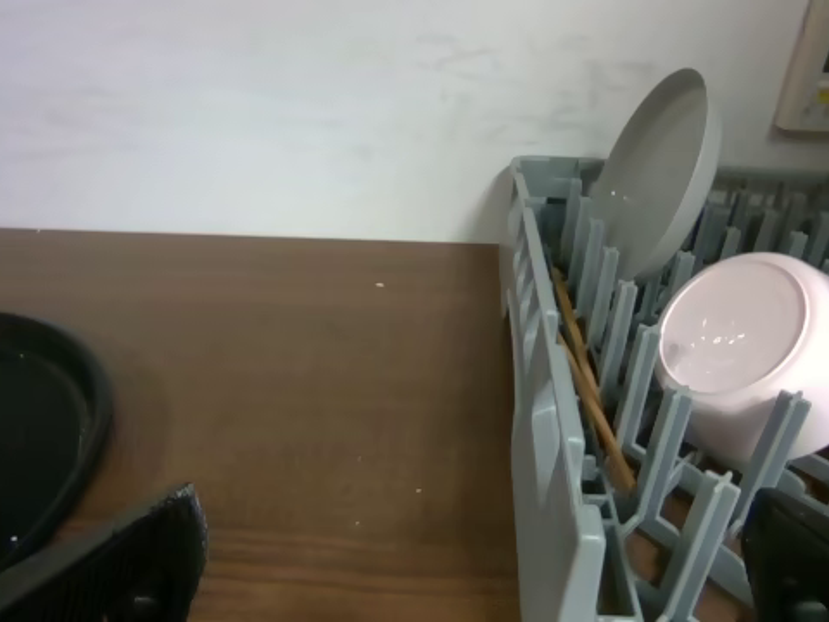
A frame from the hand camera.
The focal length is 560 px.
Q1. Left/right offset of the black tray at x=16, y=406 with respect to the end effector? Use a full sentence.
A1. Taken left-right from the claw, the black tray at x=16, y=406 is located 28.9 centimeters to the left.

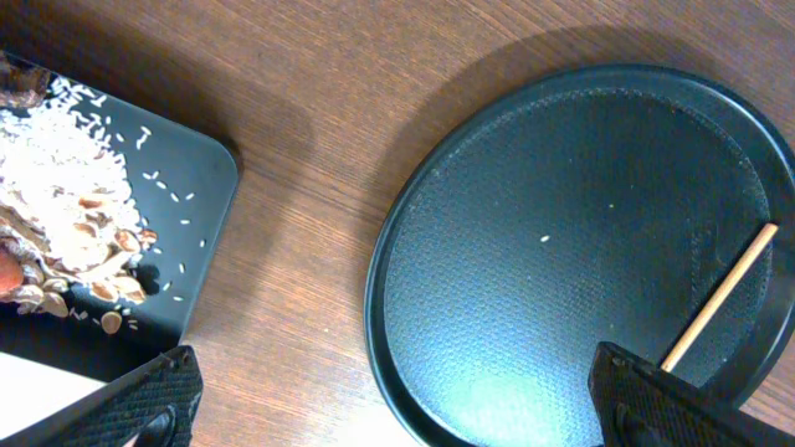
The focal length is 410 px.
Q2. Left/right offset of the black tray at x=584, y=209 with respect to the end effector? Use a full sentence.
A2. Taken left-right from the claw, the black tray at x=584, y=209 is located 14.6 centimeters to the right.

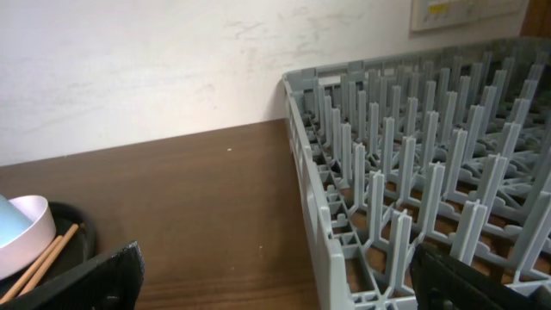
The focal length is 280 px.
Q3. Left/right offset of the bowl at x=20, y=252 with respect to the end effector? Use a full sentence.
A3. Taken left-right from the claw, the bowl at x=20, y=252 is located 28.8 centimeters to the left.

